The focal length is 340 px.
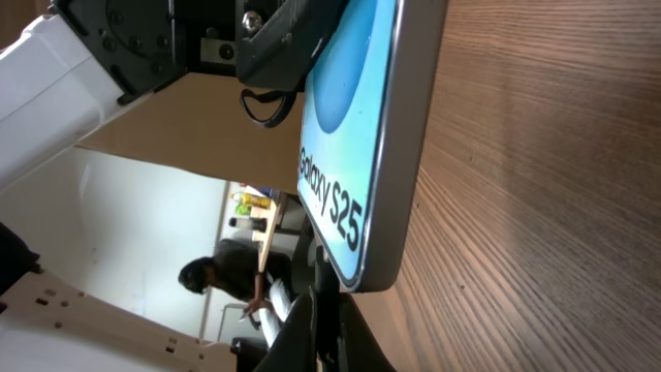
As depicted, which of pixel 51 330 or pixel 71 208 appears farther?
pixel 71 208

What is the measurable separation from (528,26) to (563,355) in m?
0.223

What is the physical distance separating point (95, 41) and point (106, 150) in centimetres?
73.6

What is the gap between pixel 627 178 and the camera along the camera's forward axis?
167mm

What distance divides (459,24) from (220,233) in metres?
3.060

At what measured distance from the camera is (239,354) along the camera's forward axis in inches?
13.48

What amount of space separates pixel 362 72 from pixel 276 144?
75.3 centimetres

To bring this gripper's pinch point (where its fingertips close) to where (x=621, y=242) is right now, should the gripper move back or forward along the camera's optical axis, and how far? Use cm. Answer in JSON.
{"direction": "forward", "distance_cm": 7.0}

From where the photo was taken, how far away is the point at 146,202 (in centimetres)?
302.3

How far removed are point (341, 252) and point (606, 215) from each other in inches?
7.10

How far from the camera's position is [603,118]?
0.602 feet

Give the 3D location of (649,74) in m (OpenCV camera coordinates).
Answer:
(0.161, -0.055, 0.167)

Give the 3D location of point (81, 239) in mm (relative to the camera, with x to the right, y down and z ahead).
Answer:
(-2275, 499, 3065)

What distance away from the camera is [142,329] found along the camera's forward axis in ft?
0.964

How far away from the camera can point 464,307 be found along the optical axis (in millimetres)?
261

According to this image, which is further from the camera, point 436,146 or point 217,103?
point 217,103

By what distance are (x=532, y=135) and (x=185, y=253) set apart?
3.335 m

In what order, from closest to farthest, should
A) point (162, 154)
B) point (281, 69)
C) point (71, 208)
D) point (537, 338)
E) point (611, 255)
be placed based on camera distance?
point (281, 69)
point (611, 255)
point (537, 338)
point (162, 154)
point (71, 208)

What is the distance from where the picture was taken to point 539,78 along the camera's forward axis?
0.755ft

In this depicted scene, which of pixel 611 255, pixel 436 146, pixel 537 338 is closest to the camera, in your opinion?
pixel 611 255

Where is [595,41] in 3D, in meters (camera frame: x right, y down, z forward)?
(0.158, -0.085, 0.196)

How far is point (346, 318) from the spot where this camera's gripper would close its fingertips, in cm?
2.2

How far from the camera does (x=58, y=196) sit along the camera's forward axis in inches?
116.90

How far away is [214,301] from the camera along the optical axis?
3201 millimetres

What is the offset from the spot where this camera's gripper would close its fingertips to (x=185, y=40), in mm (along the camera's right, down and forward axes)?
(-56, -92, 37)

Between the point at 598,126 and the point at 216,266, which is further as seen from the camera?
the point at 216,266

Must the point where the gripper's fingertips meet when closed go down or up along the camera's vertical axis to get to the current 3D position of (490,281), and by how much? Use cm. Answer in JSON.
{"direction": "down", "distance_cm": 3.5}
